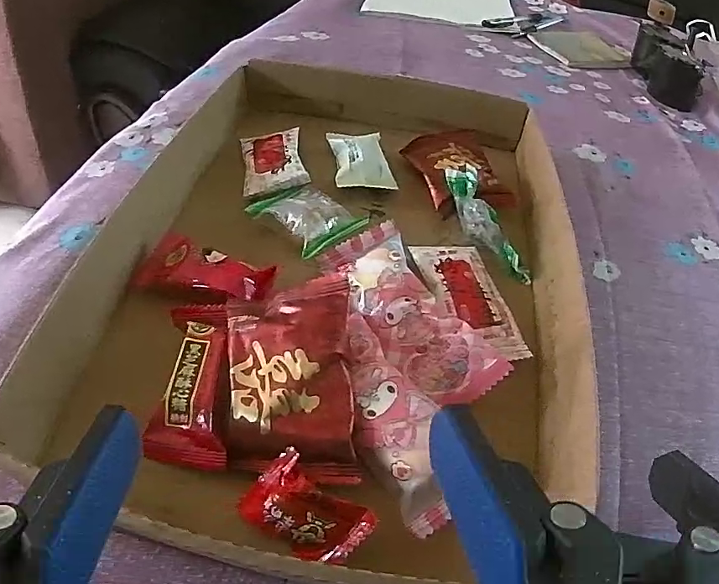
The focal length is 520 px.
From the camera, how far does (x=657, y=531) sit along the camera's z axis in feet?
0.571

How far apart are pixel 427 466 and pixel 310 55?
37.3 cm

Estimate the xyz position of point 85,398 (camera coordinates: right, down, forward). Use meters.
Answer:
(-0.113, 0.046, 0.192)

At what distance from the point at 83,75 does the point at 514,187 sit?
1.330m

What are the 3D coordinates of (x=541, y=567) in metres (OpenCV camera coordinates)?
(0.030, 0.042, 0.069)

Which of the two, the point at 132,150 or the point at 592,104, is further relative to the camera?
the point at 592,104

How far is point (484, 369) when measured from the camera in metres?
0.201

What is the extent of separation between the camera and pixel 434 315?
21.6 centimetres

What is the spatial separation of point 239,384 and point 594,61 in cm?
52.9

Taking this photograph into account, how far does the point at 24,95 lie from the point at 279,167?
118.9cm

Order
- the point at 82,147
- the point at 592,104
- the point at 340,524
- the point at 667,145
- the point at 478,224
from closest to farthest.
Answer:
1. the point at 340,524
2. the point at 478,224
3. the point at 667,145
4. the point at 592,104
5. the point at 82,147

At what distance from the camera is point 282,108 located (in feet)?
1.161

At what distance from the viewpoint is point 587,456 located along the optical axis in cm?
16.1

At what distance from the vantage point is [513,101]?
326 millimetres

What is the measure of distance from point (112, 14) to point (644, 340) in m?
1.487

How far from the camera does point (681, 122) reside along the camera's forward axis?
43.2cm

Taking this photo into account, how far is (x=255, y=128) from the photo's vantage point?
338 mm

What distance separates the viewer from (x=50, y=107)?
1.156 m

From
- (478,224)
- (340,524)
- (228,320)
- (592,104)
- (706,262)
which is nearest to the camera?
(340,524)

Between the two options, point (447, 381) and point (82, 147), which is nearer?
point (447, 381)

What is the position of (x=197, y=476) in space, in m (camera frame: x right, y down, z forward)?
(-0.059, 0.069, 0.178)

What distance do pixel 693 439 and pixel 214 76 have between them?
0.409 metres

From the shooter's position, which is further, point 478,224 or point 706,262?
point 706,262
